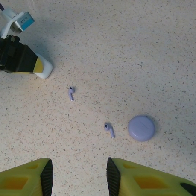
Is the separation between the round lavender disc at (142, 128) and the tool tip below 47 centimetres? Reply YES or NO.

YES

